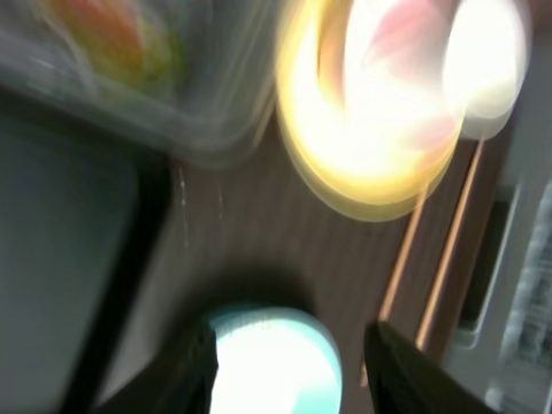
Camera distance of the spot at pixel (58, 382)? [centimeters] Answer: 20.6 centimeters.
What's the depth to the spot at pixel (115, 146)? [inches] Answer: 8.1 inches.
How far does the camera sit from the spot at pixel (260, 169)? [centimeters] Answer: 25.2 centimeters.
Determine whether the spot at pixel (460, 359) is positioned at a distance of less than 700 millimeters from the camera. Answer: Yep.
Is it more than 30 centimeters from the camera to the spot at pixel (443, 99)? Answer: Nope.
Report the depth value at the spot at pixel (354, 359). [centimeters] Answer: 30.9 centimeters.
